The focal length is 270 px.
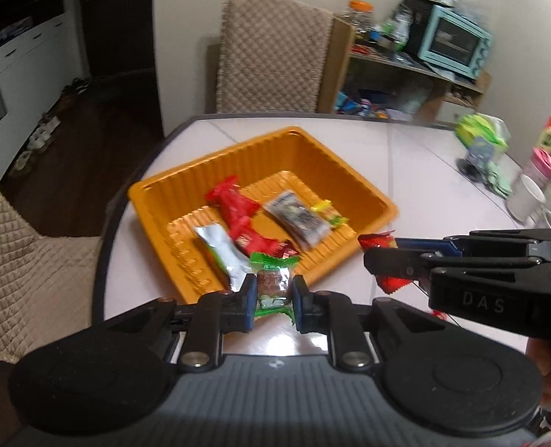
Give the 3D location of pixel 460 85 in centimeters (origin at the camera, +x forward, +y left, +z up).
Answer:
(110.3, -101.0, 73.9)

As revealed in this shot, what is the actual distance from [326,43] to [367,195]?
916 millimetres

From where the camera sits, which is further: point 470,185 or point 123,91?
point 123,91

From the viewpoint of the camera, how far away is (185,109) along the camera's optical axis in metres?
1.34

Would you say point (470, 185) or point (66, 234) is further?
point (66, 234)

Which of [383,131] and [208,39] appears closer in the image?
[383,131]

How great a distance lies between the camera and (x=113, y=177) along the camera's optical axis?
1.36 m

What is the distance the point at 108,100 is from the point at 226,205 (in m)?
2.35

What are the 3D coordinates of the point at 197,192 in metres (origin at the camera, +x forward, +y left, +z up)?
(0.361, 0.105, 0.041)

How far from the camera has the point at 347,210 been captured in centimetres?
38.3

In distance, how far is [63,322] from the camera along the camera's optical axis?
1.673 ft

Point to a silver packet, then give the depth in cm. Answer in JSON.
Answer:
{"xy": [224, 255], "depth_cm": 30.7}

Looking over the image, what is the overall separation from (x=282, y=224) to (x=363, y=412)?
334 mm

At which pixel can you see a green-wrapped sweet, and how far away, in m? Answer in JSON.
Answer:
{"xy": [272, 275], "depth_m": 0.152}

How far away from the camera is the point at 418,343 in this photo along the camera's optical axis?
62mm

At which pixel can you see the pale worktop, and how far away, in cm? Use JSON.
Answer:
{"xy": [423, 186], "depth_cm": 48.0}

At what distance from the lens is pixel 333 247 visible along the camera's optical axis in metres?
0.36

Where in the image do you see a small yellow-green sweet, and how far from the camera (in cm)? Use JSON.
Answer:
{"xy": [328, 212], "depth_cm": 38.5}

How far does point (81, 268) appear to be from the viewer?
60.9 centimetres

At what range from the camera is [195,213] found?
370 mm

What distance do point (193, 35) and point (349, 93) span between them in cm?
81.2

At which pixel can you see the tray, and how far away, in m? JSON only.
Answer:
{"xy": [378, 198], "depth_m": 0.343}

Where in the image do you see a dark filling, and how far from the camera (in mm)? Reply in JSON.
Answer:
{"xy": [297, 220], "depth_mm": 354}
